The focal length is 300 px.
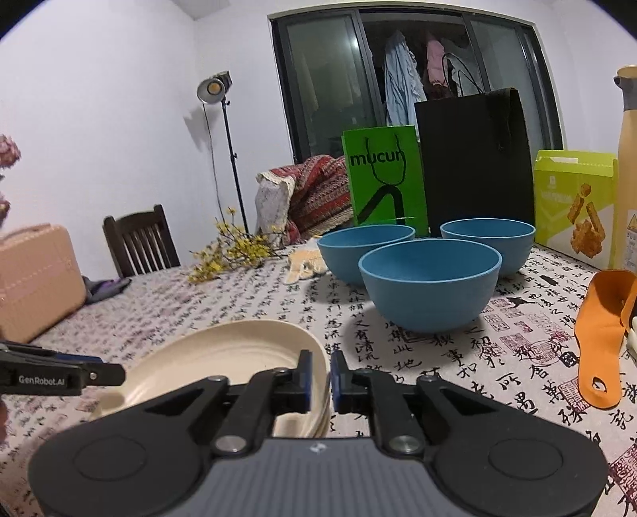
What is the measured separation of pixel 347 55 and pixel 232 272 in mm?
2053

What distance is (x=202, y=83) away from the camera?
1407 millimetres

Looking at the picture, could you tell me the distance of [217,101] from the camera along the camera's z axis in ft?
4.87

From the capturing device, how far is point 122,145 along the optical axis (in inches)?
39.25

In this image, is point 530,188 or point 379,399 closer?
point 379,399

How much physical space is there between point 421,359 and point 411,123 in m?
2.67

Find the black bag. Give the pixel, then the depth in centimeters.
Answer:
(474, 159), 52.8 centimeters

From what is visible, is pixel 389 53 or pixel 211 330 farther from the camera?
pixel 389 53

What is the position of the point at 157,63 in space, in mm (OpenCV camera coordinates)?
(-960, -1321, 1165)

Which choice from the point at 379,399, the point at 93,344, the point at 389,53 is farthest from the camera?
the point at 389,53

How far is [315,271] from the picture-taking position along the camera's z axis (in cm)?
51.8

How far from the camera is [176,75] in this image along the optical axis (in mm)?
1391

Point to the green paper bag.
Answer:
(383,179)

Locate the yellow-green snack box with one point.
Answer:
(573, 207)

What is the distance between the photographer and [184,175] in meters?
1.58

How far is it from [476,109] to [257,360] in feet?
2.07

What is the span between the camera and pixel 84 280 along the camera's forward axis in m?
0.65

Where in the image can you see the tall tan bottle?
(627, 167)

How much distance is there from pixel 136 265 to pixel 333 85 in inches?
71.93

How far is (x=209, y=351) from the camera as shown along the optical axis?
246 millimetres

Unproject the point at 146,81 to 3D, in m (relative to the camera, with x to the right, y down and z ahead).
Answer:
(-0.941, -1.117, 1.103)

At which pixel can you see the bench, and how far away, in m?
(458,358), 0.236 m
